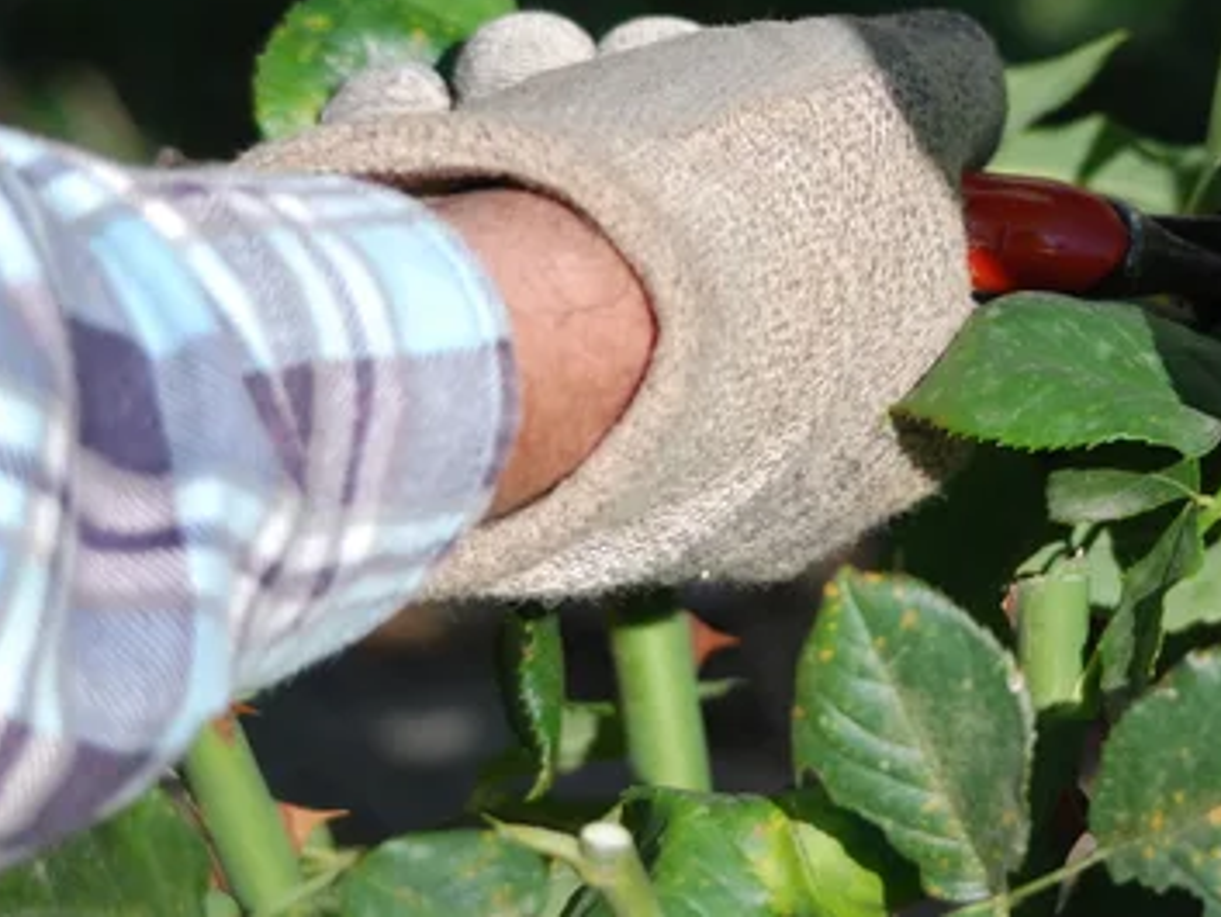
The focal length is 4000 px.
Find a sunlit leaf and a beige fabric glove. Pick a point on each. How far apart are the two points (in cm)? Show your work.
Sunlit leaf: at (1091, 378), depth: about 70.2 cm
Beige fabric glove: at (721, 257), depth: about 72.4 cm
Gap in the image plane: about 6.9 cm
Depth gap = 72.4 - 70.2 = 2.2 cm
Distance = sqrt(gap in the image plane^2 + depth gap^2) = sqrt(6.9^2 + 2.2^2) = 7.2 cm
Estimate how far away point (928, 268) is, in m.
0.77
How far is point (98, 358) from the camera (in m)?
0.61
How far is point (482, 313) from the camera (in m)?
0.69
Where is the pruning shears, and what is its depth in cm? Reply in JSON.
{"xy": [1208, 243], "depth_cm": 82.0}
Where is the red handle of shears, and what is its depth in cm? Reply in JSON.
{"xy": [1042, 237], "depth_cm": 80.1}
